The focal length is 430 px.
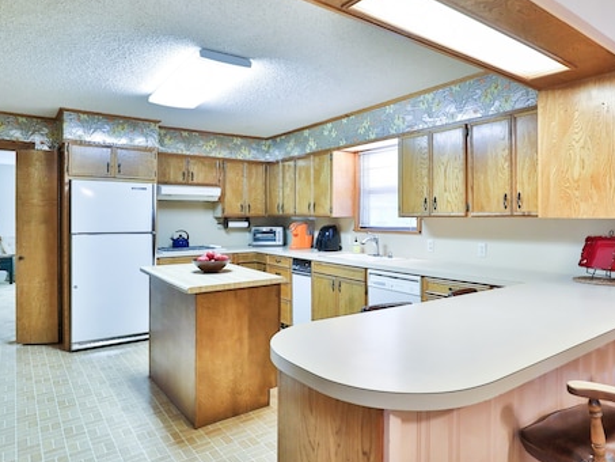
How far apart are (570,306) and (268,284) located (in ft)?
6.11

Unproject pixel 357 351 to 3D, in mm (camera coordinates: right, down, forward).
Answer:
(155, 360, 1298)

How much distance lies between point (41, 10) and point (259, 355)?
2.38m

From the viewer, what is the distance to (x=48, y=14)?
2340 mm

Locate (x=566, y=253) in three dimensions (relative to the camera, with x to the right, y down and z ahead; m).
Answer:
(1.82, 0.16, 2.88)

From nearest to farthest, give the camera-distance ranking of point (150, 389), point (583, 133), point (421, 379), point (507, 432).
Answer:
1. point (421, 379)
2. point (507, 432)
3. point (583, 133)
4. point (150, 389)

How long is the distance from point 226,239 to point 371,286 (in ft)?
9.28

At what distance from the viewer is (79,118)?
178 inches

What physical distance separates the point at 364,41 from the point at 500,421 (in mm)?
2130

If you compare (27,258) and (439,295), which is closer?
(439,295)

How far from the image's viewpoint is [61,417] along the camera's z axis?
301 cm

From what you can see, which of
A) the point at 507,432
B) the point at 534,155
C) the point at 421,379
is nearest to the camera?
the point at 421,379

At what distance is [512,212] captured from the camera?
2922 millimetres

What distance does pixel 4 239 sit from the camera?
873 centimetres

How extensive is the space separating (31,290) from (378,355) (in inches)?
179

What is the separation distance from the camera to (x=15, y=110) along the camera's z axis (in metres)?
4.52

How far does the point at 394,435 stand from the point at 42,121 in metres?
5.08

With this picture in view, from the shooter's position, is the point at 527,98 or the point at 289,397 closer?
the point at 289,397

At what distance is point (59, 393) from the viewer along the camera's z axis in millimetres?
3419

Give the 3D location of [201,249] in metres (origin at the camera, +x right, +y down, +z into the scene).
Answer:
(-1.27, 0.22, 5.36)

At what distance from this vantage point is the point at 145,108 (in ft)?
14.2

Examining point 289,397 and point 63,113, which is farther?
point 63,113

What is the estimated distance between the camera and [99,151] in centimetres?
457
